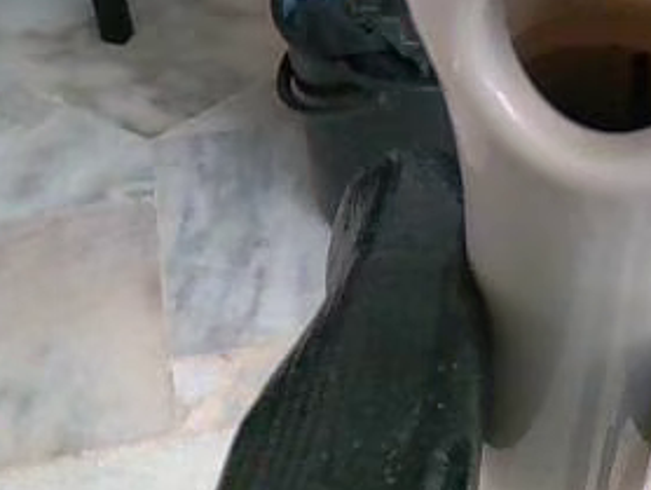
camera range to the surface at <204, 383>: 0.958m
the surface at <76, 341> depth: 1.003m
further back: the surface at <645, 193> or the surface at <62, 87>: The surface at <62, 87>
